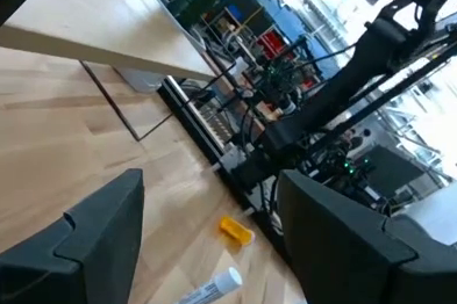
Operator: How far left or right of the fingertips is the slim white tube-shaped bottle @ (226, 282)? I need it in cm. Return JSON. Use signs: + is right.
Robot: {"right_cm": 2.7}
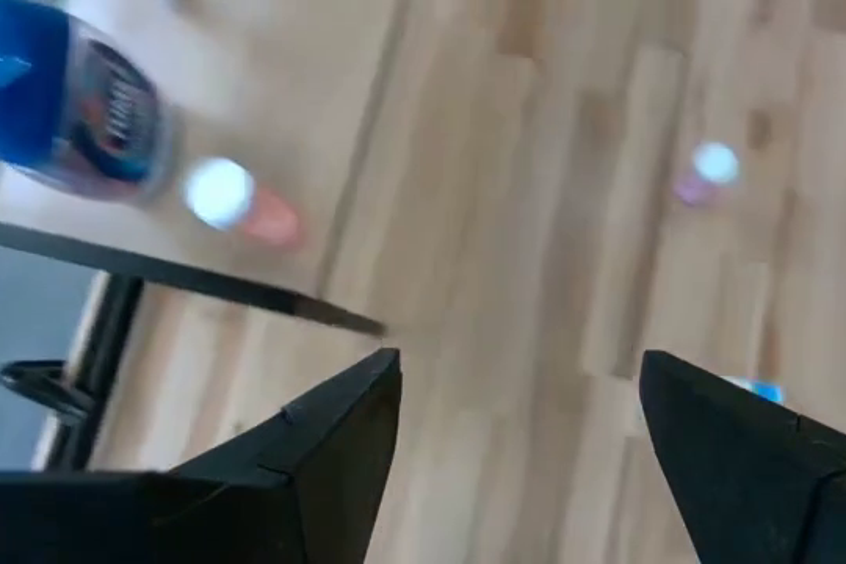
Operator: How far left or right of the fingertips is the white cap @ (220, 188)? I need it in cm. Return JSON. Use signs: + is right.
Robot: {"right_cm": -12.0}
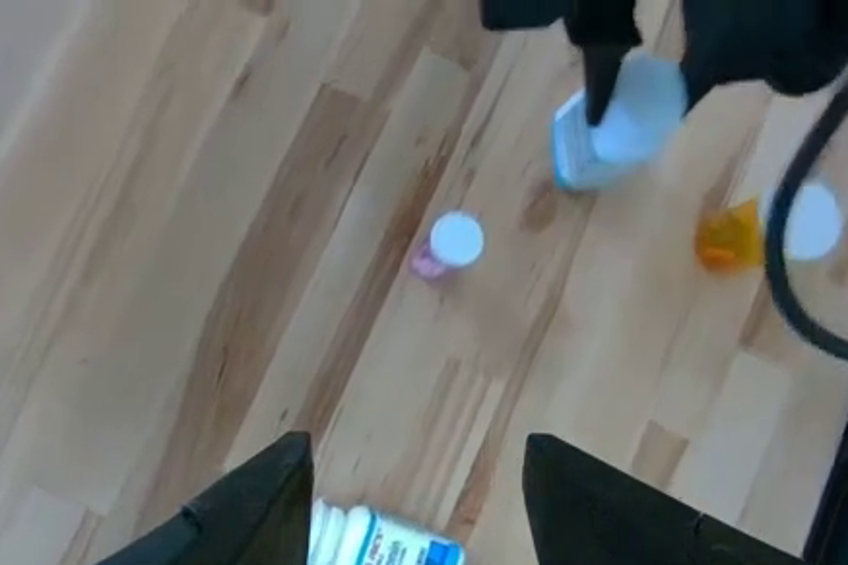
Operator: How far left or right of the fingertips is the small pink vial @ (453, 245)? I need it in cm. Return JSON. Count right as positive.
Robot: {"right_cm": 2.9}
